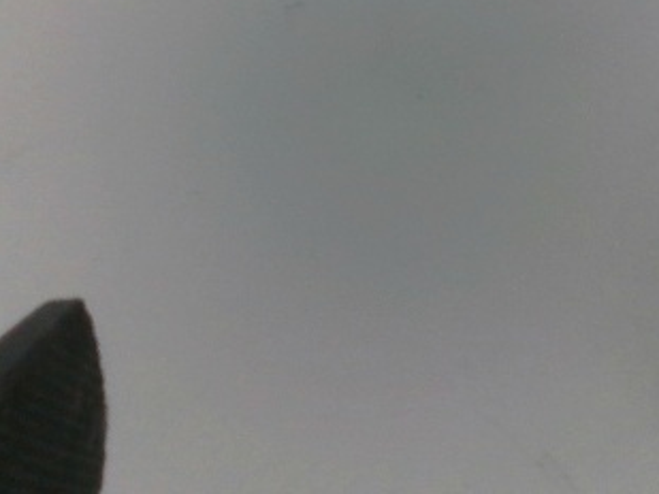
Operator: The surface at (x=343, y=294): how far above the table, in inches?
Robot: Its height is 0.0 inches.
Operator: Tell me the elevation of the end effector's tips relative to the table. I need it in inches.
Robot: The drop is 11.8 inches.
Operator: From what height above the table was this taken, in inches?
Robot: The camera is at 16.6 inches.
